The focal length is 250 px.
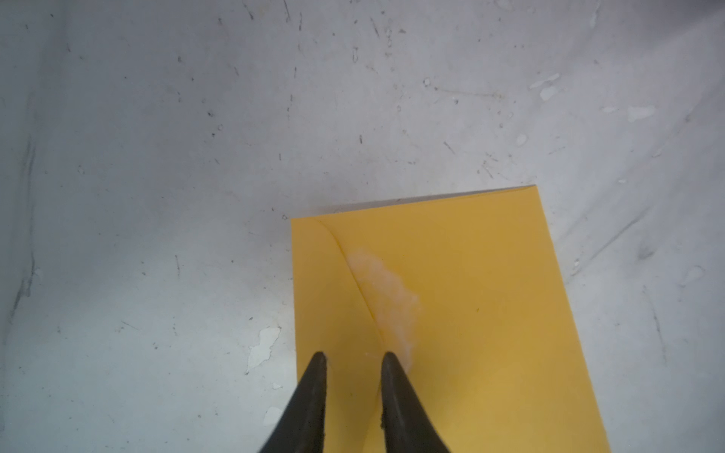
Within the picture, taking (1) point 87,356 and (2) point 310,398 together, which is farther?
(1) point 87,356

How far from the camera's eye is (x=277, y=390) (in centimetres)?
15.4

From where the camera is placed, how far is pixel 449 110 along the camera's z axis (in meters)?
0.107

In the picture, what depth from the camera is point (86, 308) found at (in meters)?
0.156

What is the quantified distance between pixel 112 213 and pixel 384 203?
0.481ft

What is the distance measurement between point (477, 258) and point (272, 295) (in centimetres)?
10.4

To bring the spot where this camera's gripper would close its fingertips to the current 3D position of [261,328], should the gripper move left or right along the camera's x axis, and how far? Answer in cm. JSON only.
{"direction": "left", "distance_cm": 5.4}

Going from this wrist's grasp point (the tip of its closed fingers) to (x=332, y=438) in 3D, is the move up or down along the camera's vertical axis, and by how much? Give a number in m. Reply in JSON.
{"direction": "down", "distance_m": 0.027}

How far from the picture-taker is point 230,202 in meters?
0.128

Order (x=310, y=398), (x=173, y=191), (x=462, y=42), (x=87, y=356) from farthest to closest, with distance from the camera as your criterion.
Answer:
1. (x=87, y=356)
2. (x=173, y=191)
3. (x=462, y=42)
4. (x=310, y=398)

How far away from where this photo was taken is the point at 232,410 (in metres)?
0.163

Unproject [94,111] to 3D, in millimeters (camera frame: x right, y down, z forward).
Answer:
(-128, -51, 124)

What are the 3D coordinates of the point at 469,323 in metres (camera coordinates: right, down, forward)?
(0.046, 0.038, 0.102)

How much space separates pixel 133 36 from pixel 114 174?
6.3 cm

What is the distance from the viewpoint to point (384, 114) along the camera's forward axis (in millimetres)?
110

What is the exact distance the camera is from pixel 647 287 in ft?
0.378

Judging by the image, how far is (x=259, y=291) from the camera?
13.9 cm

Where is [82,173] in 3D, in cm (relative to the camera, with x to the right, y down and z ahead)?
(-14.4, -2.4, 13.3)

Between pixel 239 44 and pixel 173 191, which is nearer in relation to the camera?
pixel 239 44

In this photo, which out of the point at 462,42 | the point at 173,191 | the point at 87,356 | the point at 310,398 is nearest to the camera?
the point at 310,398

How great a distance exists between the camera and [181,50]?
0.113 metres

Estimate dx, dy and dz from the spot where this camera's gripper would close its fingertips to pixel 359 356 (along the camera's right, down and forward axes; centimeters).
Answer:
(0.1, 0.0, 0.7)

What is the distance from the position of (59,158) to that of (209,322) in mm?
112

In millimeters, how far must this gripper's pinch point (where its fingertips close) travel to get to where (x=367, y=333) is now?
12

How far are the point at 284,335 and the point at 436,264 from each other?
3.69 inches

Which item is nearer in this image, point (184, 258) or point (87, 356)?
point (184, 258)

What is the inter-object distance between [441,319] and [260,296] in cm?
9.4
